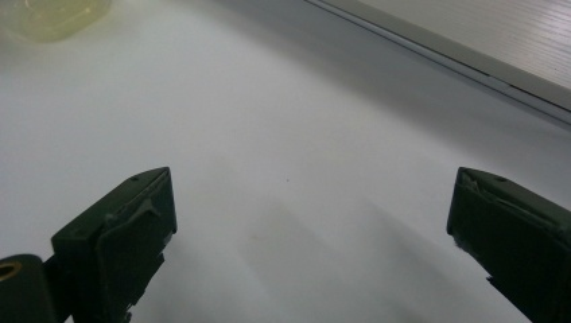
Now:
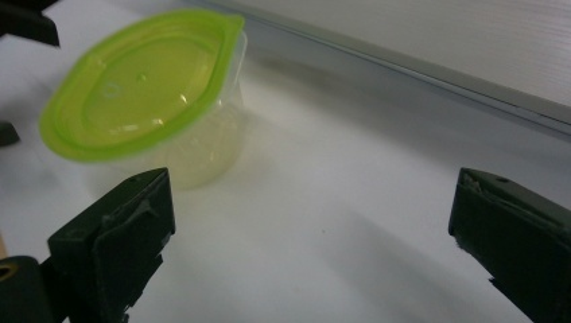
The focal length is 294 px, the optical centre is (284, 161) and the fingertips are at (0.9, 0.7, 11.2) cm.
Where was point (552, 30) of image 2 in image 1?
[528, 8]
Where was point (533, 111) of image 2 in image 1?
[504, 80]
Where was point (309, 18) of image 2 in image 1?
out of view
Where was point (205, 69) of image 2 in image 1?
out of view
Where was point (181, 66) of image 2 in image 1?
out of view
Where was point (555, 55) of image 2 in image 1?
[529, 31]
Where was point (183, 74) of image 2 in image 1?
out of view
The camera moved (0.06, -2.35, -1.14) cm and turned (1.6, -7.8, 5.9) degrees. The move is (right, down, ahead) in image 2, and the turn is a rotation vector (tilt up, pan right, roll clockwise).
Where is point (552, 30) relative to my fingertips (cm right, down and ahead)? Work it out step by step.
In image 1: (528, 8)
Lens distortion: small
With the camera's turn undone = (528, 8) rotated by (-1.6, 7.8, -5.9) degrees = (580, -30)
Shift in y = -30 - 30 = -60 px
Pixels from centre = -30 - 161 = -191 px
Depth = (focal length * move down - pixels from centre * move ahead) / shift = (294 * (-2.35) - (-191) * (-1.14)) / (-60) = (-690.9 - 217.74) / (-60) = -908.64 / (-60) = 15.1 cm
Right of the camera = (x - centre x) * depth / focal length = (552 - 284) * 15.1 / 294 = 13.8 cm
Down from the camera = (y - centre y) * depth / focal length = (30 - 161) * 15.1 / 294 = -6.7 cm
Offset = (right, down, depth) - fingertips = (13.8, -6.7, 15.1) - (0.9, 0.7, 11.2) = (12.9, -7.4, 3.9) cm
Would closing now pinch that exact spot? no
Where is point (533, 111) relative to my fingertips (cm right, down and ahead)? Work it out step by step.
In image 1: (504, 80)
Lens distortion: small
With the camera's turn undone = (504, 80) rotated by (-1.6, 7.8, -5.9) degrees = (561, 53)
Shift in y = 53 - 111 = -58 px
Pixels from centre = 53 - 161 = -108 px
Depth = (focal length * move down - pixels from centre * move ahead) / shift = (294 * (-2.35) - (-108) * (-1.14)) / (-58) = (-690.9 - 123.12) / (-58) = -814.02 / (-58) = 14.0 cm
Right of the camera = (x - centre x) * depth / focal length = (533 - 284) * 14.0 / 294 = 11.9 cm
Down from the camera = (y - centre y) * depth / focal length = (111 - 161) * 14.0 / 294 = -2.4 cm
Offset = (right, down, depth) - fingertips = (11.9, -2.4, 14.0) - (0.9, 0.7, 11.2) = (11.0, -3.1, 2.8) cm
Would closing now pinch that exact spot? no
